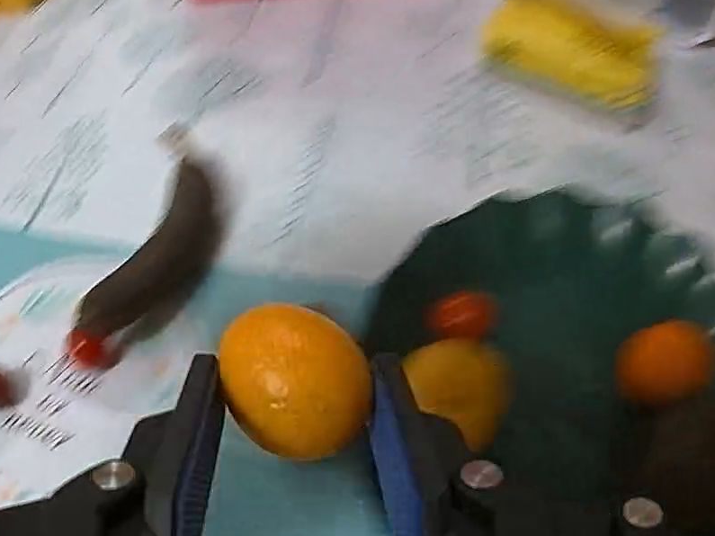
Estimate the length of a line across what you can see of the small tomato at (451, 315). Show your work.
Actual size ≈ 3.6 cm
Opposite edges: (426, 315), (496, 315)
Apparent size = 496 − 426 = 70 px
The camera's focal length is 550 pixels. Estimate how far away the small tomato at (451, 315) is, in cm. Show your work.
Depth = focal length × actual size ÷ apparent size = 550 × 3.6 ÷ 70 = 28.3 cm
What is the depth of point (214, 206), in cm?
34.7
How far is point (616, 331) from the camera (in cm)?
26.3
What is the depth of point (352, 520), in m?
0.235
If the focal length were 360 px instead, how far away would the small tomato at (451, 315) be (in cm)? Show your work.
Depth = focal length × actual size ÷ apparent size = 360 × 3.6 ÷ 70 = 18.5 cm
